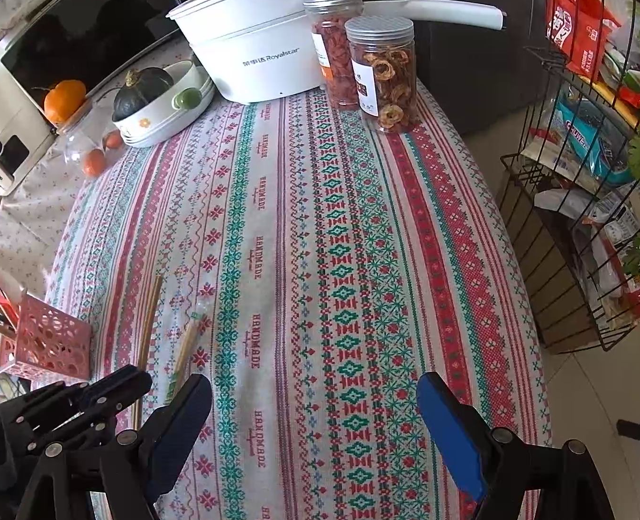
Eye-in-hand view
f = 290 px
What's the distance from my viewpoint to pixel (235, 516) (meters)? No need to be exact. Digits only.
Answer: 0.14
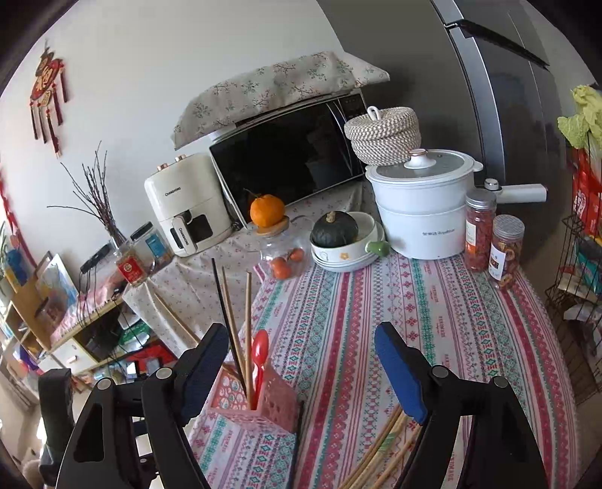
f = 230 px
What's the distance from my viewpoint to pixel (466, 360) (meters)? No need to be exact. Digits only.
Answer: 0.24
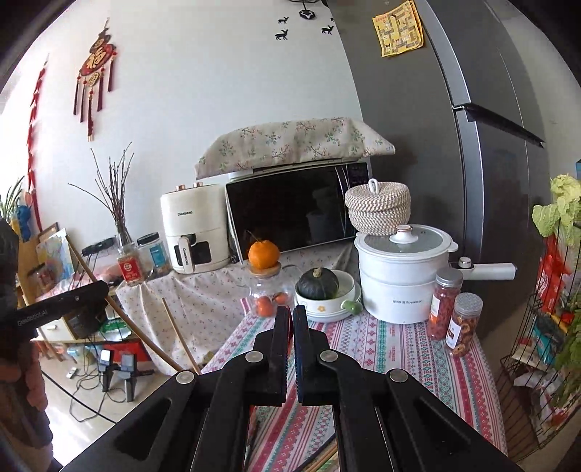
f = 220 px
What's the distance from my viewpoint to pixel (330, 136) (meters)? No need to be exact. Digits only.
Answer: 0.58
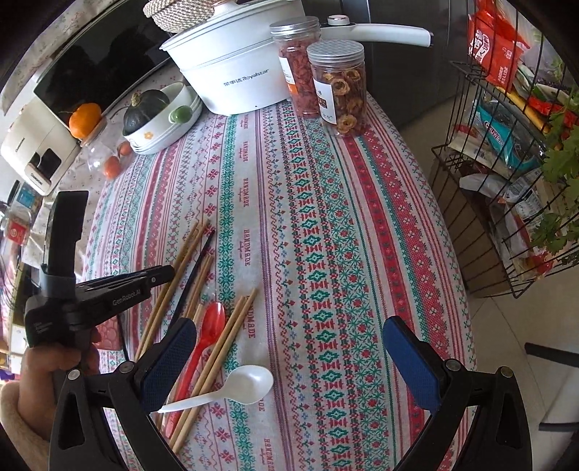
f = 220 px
What's the distance from my viewpoint to pixel (173, 142) (meters)? No need to be exact. Digits only.
Answer: 0.33
